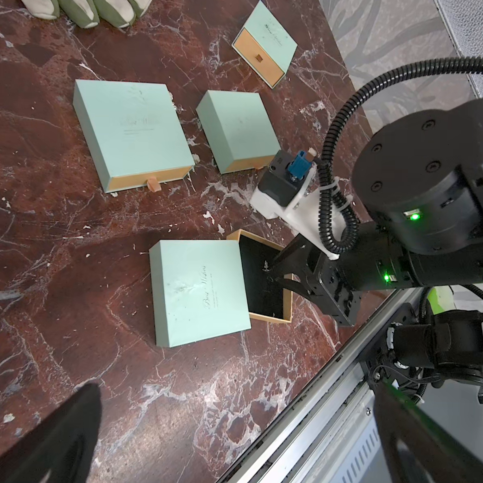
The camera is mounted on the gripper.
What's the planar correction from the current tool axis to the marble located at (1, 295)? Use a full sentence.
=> The sideways and vertical offset from the gripper's axis to the marble located at (1, 295) is 184 mm left and 43 mm down.
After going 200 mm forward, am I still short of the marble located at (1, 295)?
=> no
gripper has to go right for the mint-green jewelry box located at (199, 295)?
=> no
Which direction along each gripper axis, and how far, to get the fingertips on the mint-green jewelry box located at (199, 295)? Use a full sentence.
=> In the end effector's own frame, reaching the mint-green jewelry box located at (199, 295) takes a move of 37 mm left, 76 mm down and 155 mm forward.
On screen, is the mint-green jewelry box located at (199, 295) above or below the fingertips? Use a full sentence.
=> The mint-green jewelry box located at (199, 295) appears above the fingertips in the frame.
